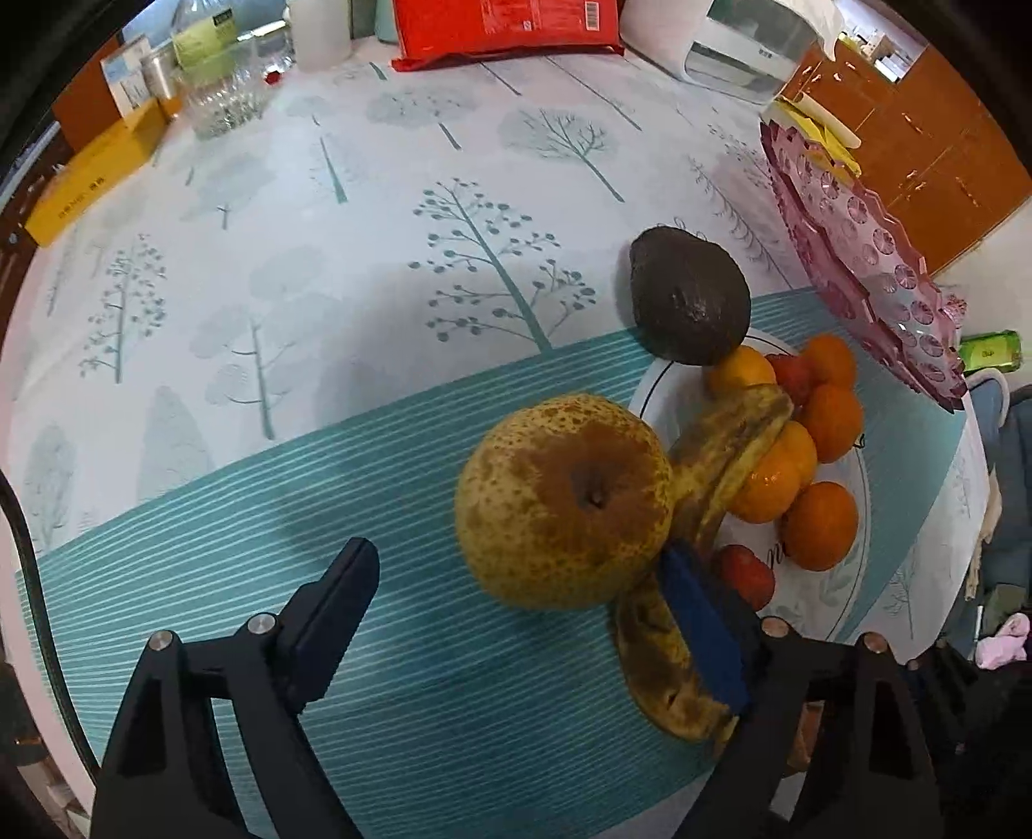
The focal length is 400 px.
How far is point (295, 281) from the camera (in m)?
0.167
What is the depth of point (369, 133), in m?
0.205
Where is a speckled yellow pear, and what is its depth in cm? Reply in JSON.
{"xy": [564, 496], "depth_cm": 9.7}
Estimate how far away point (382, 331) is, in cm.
16.6
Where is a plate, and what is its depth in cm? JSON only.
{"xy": [814, 601], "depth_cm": 16.3}
